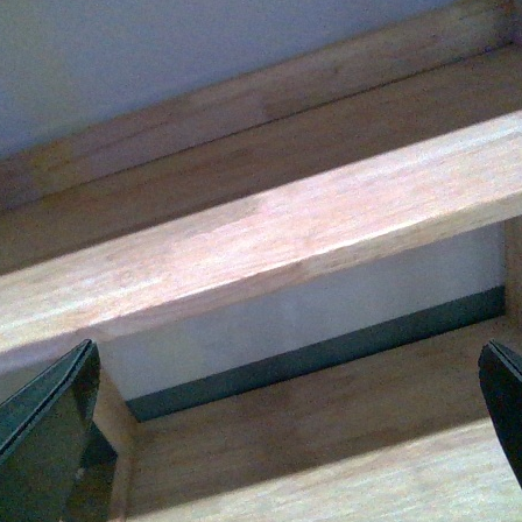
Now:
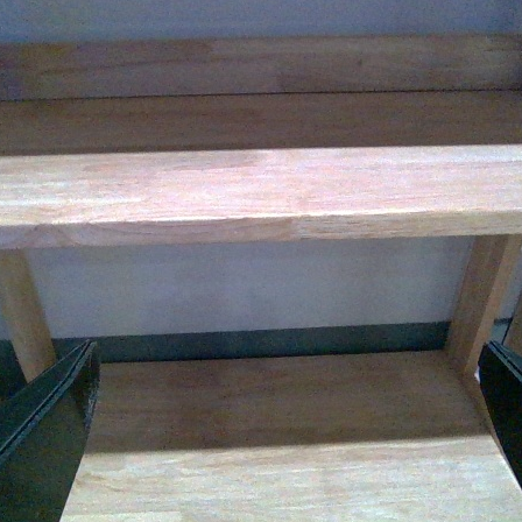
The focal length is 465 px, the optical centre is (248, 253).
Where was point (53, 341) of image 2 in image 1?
[127, 404]
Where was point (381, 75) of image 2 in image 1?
[360, 75]
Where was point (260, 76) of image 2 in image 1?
[245, 112]
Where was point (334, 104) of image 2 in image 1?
[322, 119]
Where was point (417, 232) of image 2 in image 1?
[425, 241]
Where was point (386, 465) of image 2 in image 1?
[475, 448]
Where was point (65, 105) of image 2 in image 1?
[78, 193]
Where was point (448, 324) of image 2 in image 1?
[502, 289]
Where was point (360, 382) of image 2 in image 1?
[429, 370]
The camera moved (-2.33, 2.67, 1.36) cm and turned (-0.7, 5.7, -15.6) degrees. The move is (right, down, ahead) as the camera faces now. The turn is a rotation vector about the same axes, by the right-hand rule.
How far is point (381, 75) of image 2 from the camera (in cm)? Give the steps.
Same point in image 1: (360, 75)
Lens distortion: small
Without the rotation = (360, 75) rotated by (0.7, -5.7, 15.6) degrees = (356, 103)
Parallax in y = 103 − 75 = 28 px
Pixels from centre = 103 − 253 = -150 px
Depth = (focal length × move down − pixels from centre × move ahead) / parallax = (465 × 2.67 − (-150) × 1.36) / 28 = (1241.55 − (-204)) / 28 = 1445.55 / 28 = 51.6 cm
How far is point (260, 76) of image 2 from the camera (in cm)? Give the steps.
Same point in image 1: (245, 112)
Lens distortion: small
Without the rotation = (245, 112) rotated by (0.7, -5.7, 15.6) degrees = (238, 104)
Parallax in y = 104 − 76 = 28 px
Pixels from centre = 104 − 253 = -149 px
Depth = (focal length × move down − pixels from centre × move ahead) / parallax = (465 × 2.67 − (-149) × 1.36) / 28 = (1241.55 − (-202.64)) / 28 = 1444.19 / 28 = 51.6 cm
